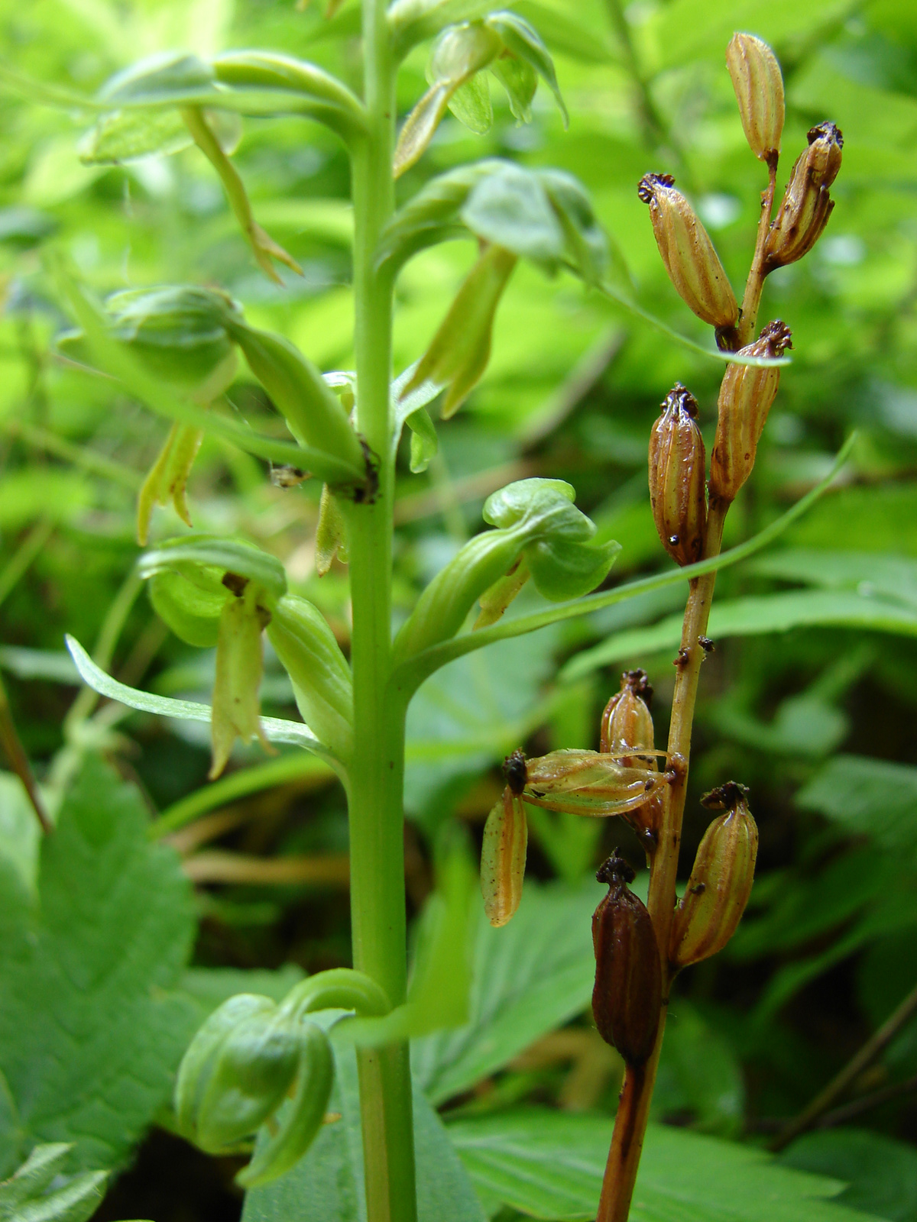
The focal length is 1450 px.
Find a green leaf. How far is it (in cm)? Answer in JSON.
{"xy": [186, 708], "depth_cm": 7.9}
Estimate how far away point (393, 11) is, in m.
0.077
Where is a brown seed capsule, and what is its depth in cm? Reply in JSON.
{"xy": [626, 968], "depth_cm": 7.2}
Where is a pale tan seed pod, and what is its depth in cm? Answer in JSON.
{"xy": [715, 879], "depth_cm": 7.4}
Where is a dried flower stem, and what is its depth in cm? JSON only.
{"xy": [676, 798], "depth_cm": 7.6}
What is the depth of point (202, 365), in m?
0.070
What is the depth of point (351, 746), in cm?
7.6
